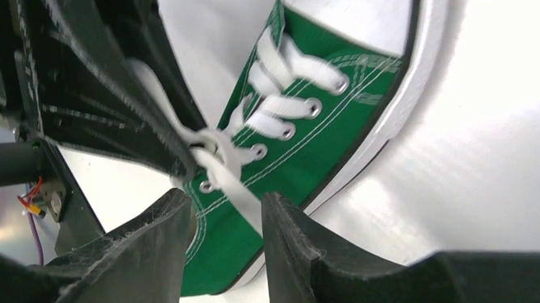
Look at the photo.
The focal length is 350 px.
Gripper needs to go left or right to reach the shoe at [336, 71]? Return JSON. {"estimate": "right"}
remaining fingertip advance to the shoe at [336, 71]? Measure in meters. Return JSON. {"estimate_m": 0.053}
